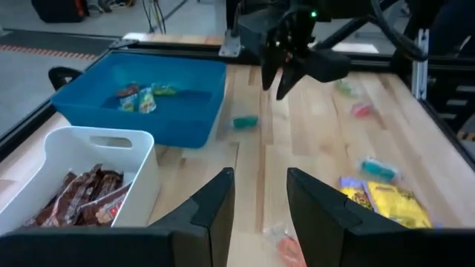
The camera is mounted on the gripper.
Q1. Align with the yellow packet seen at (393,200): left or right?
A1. Right

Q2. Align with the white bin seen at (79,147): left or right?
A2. Left

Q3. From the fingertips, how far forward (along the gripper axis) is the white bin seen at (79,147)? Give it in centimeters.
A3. Around 19.9 cm

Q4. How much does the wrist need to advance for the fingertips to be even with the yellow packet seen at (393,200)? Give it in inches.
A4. Around 6.4 in

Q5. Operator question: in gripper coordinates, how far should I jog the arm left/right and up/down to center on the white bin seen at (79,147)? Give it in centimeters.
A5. 22.6 cm to the left / 6.9 cm down

